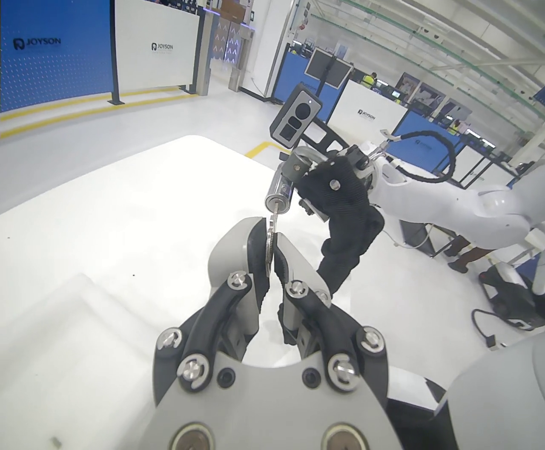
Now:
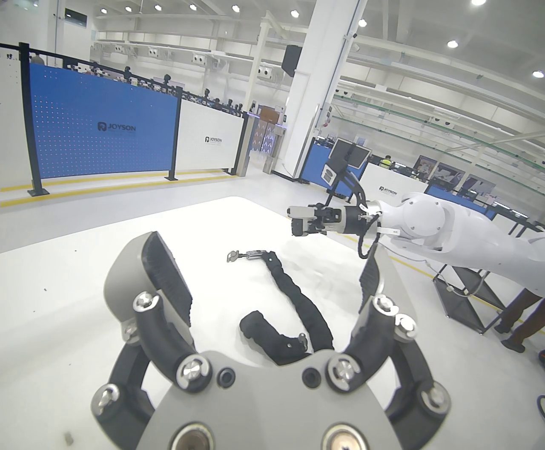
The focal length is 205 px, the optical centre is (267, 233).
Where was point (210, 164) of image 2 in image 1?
[161, 80]
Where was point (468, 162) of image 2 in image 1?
[450, 85]
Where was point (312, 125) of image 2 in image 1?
[286, 26]
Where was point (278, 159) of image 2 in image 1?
[246, 72]
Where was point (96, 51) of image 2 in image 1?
out of view
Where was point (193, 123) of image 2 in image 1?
[133, 25]
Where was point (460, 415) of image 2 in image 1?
[406, 324]
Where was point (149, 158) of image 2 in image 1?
[83, 78]
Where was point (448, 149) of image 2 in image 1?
[433, 67]
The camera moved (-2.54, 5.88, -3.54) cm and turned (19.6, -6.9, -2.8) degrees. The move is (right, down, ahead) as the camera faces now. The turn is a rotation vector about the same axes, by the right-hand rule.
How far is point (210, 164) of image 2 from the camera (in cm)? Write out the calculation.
In image 1: (161, 80)
Lens distortion: too large to triangulate
Depth ~ 336.8 cm
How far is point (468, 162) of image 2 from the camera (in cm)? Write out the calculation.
In image 1: (450, 85)
Lens distortion: too large to triangulate
Depth ~ 404.9 cm
